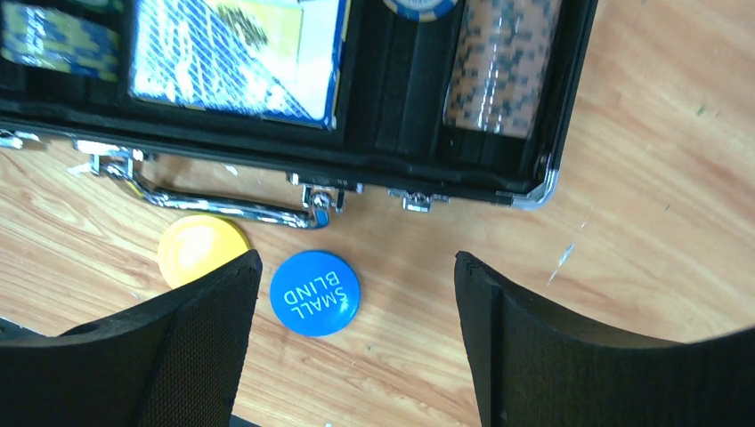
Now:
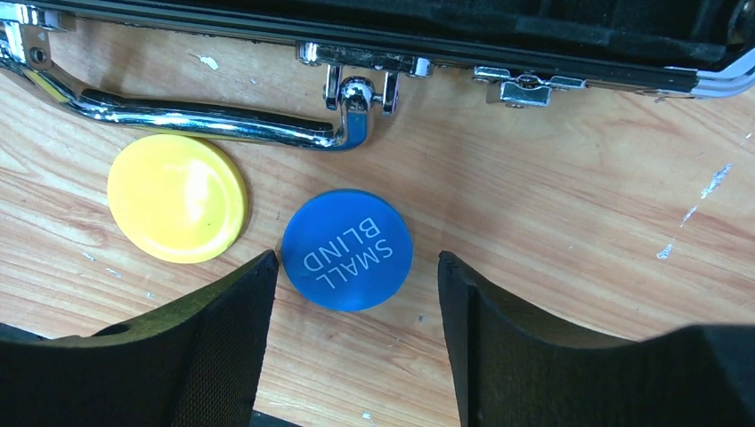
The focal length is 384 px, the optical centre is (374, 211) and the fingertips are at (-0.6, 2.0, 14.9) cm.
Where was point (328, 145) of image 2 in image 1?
[305, 226]
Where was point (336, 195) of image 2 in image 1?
[311, 254]
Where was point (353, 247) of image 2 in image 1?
[320, 291]
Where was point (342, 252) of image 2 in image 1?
[311, 293]
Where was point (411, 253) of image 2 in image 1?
[360, 298]
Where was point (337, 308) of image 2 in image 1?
[306, 334]
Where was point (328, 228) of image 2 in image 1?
[304, 275]
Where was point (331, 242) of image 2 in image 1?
[305, 285]
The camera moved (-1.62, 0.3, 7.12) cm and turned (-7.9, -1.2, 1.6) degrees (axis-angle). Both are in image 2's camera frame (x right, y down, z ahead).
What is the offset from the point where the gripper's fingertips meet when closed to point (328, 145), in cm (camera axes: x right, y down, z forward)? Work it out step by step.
Same point in image 1: (305, 226)
Lens distortion: small
Corrected for the turn = (305, 226) rotated by (7.9, 1.2, -1.6) degrees = (313, 175)
Disparity in y = 175 − 145 = 30 px
Pixels from centre = 175 − 211 = -36 px
Depth = (focal length × move down − pixels from centre × move ahead) ÷ disparity = (384 × 0.3 − (-36) × 7.12) ÷ 30 = (115.2 − (-256.32)) ÷ 30 = 371.52 ÷ 30 = 12.4 cm
Right of the camera = (x − centre x) × depth ÷ focal length = (328 − 374) × 12.4 ÷ 384 = -1.5 cm
Down from the camera = (y − centre y) × depth ÷ focal length = (145 − 211) × 12.4 ÷ 384 = -2.1 cm
Offset = (right, down, depth) − fingertips = (-1.5, -2.1, 12.4) − (-0.6, 2.0, 14.9) = (-0.9, -4.1, -2.5) cm
Would the fingertips close on that exact spot? no
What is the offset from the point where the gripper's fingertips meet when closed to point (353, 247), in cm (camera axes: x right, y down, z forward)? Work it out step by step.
Same point in image 1: (320, 291)
Lens distortion: small, but the shift is too small to rely on once the turn is undone
Depth by eye ≈ 14.2 cm
Right of the camera = (x − centre x) × depth ÷ focal length = (353 − 374) × 14.2 ÷ 384 = -0.8 cm
Down from the camera = (y − centre y) × depth ÷ focal length = (247 − 211) × 14.2 ÷ 384 = 1.3 cm
Offset = (right, down, depth) − fingertips = (-0.8, 1.3, 14.2) − (-0.6, 2.0, 14.9) = (-0.2, -0.7, -0.7) cm
Would the fingertips close on that exact spot? yes
